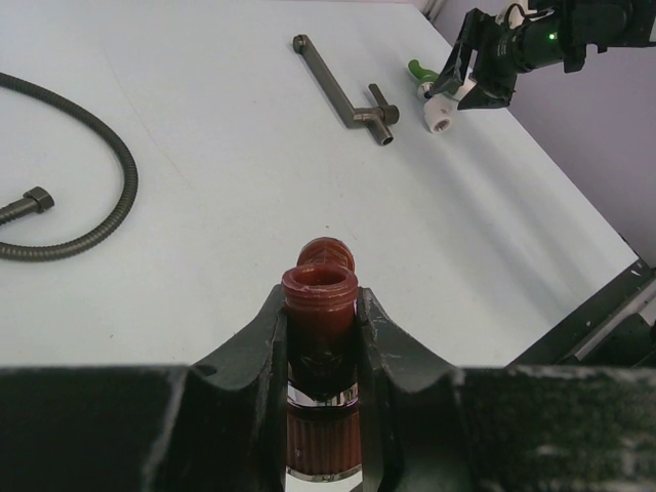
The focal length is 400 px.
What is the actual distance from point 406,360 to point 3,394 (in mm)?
65

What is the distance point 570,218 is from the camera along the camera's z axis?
67.4 centimetres

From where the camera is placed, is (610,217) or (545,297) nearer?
(545,297)

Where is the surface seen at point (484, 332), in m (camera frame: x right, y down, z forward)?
(0.186, 0.102, 0.486)

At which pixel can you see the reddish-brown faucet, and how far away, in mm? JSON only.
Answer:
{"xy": [320, 297], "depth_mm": 114}

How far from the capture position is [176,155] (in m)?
0.463

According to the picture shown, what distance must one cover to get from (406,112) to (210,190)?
0.372 m

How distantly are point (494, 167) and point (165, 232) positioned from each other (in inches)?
20.92

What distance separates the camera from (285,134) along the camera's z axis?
21.32 inches

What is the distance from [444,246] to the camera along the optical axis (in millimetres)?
538

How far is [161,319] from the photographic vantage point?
0.365 meters

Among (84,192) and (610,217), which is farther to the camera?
(610,217)

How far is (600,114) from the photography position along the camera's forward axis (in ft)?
2.394

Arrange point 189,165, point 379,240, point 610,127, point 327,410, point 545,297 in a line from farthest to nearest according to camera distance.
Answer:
point 610,127, point 545,297, point 379,240, point 189,165, point 327,410

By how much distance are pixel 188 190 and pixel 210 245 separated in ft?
0.245

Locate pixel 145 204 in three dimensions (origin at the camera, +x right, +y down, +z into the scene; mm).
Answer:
(-196, -47, 418)

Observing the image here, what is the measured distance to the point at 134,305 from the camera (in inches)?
14.32

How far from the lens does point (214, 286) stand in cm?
39.9
